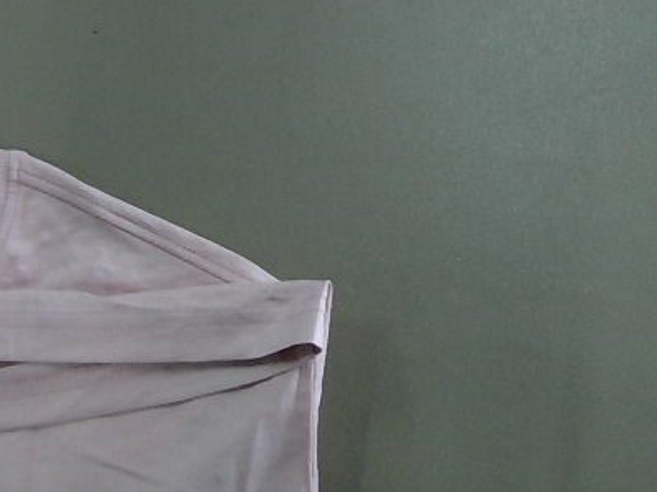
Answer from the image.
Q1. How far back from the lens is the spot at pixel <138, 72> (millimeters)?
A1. 332 millimeters

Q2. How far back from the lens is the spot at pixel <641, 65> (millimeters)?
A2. 326 millimeters

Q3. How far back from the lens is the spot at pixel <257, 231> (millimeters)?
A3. 316 millimeters

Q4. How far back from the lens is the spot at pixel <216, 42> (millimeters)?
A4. 334 millimeters

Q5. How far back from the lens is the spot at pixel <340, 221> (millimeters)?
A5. 316 millimeters

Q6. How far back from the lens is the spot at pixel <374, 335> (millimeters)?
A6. 306 millimeters

